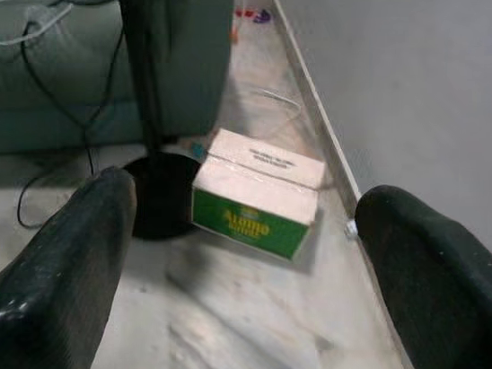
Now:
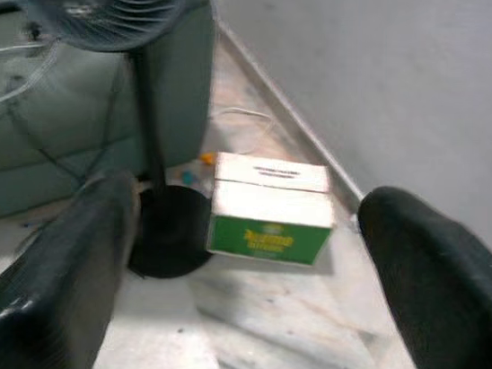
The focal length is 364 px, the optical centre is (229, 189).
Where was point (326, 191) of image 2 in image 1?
[317, 188]
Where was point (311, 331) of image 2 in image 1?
[268, 324]
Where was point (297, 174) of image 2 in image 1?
[292, 165]
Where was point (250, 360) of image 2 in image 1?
[199, 335]
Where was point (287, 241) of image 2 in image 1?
[263, 230]
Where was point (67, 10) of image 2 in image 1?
out of view
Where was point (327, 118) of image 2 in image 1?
[346, 114]
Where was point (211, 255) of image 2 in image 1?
[194, 227]
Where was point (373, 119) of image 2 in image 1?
[385, 123]
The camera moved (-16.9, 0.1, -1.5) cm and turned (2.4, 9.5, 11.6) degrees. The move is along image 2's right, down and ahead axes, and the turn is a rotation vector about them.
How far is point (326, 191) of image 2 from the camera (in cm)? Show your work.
Same point in image 1: (317, 188)
Lens distortion: small
Without the rotation = (317, 188) rotated by (-2.4, -9.5, -11.6) degrees = (255, 192)
Shift in x = 255 − 326 = -71 px
Pixels from centre = 255 − 229 = 26 px
Depth = (focal length × move right − pixels from centre × move ahead) / shift = (364 × (-16.9) − 26 × (-1.5)) / (-71) = (-6151.6 − (-39)) / (-71) = -6112.6 / (-71) = 86.1 cm
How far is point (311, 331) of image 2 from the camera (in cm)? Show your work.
Same point in image 1: (268, 324)
Lens distortion: small
Without the rotation = (268, 324) rotated by (-2.4, -9.5, -11.6) degrees = (236, 335)
Shift in x = 236 − 311 = -75 px
Pixels from centre = 236 − 229 = 7 px
Depth = (focal length × move right − pixels from centre × move ahead) / shift = (364 × (-16.9) − 7 × (-1.5)) / (-75) = (-6151.6 − (-10.5)) / (-75) = -6141.1 / (-75) = 81.9 cm
